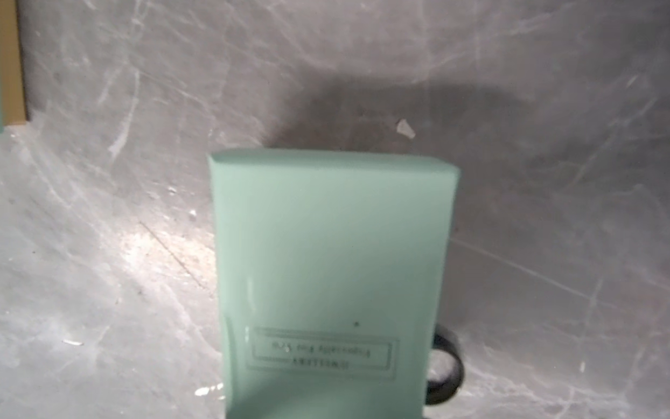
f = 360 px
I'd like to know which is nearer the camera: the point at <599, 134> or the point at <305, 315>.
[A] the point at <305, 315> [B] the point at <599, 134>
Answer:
A
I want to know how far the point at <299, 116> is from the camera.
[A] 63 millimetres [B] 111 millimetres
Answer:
B
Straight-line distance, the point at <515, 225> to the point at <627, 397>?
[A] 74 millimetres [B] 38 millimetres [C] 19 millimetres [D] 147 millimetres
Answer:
A
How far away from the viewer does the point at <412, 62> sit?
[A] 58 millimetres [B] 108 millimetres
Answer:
B
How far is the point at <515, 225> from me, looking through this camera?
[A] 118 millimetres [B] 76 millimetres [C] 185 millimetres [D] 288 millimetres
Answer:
A
